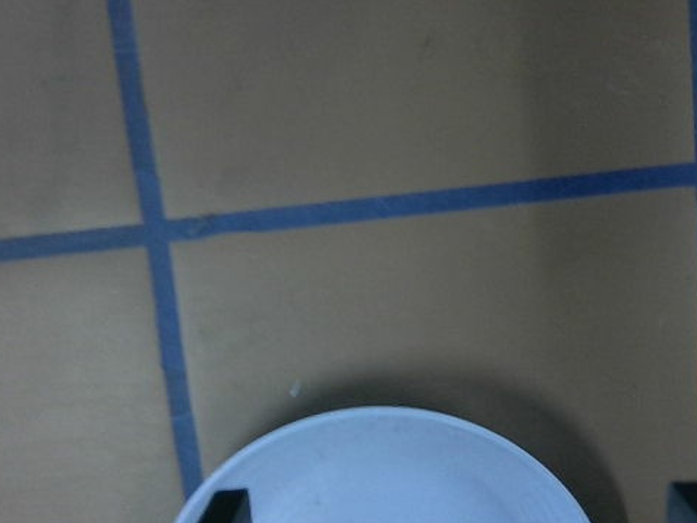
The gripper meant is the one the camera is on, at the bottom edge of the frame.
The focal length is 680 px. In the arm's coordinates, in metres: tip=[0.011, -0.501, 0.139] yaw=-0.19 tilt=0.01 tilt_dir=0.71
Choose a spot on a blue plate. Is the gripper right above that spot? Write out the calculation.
Blue plate: at (385, 520)
Spot straight below the gripper: (431, 358)
Error right in the picture ≈ -0.022 m
Error up in the picture ≈ -0.075 m
Picture right, in the arm's axes = (cos(yaw), sin(yaw)) = (cos(-0.19), sin(-0.19)) = (0.982, -0.189)
Picture up, in the arm's axes = (-sin(yaw), cos(yaw)) = (0.189, 0.982)
Move = error right × picture right + error up × picture up = -0.022 × (0.982, -0.189) + (-0.075) × (0.189, 0.982) = (-0.036, -0.069) m
Target = tip + move = (0.011, -0.501) + (-0.036, -0.069) = (-0.025, -0.570) m
Distance to move = √((-0.036)² + (-0.069)²) = 0.078 m
Lined up (within 0.02 m)? 0.078 ≥ 0.02, so no
